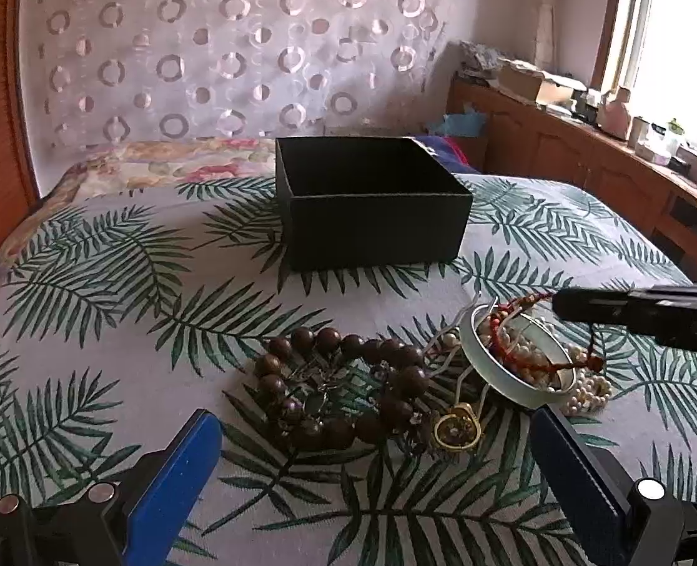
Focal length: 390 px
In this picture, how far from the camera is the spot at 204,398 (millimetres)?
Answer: 176 millimetres, roughly.
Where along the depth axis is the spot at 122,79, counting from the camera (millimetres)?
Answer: The spot at 122,79 sits about 1530 millimetres away.
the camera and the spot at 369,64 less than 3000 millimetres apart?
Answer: Yep.
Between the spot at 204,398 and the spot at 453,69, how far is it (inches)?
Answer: ~94.2 inches
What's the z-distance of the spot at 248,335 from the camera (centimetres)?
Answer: The camera is 21.2 centimetres from the spot at 248,335.
